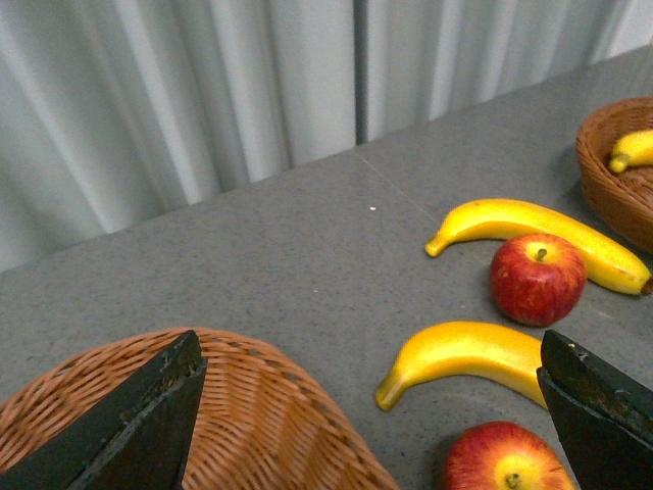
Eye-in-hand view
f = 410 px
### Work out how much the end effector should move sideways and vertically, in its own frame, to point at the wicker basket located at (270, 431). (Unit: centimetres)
Left: 5 centimetres; down: 17 centimetres

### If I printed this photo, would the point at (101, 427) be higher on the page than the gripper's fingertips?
No

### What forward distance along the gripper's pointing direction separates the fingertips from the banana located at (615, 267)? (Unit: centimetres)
22 centimetres

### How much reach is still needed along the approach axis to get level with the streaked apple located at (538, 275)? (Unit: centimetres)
18 centimetres

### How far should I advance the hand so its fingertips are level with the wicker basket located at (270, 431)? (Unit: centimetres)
9 centimetres

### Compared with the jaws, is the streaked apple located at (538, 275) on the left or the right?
Right

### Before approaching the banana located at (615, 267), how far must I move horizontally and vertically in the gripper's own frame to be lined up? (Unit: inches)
Right: 10 inches; down: 5 inches

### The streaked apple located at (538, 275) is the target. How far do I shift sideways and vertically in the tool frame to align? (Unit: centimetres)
Right: 15 centimetres; down: 10 centimetres

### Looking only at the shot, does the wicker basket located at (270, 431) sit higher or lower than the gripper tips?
Lower

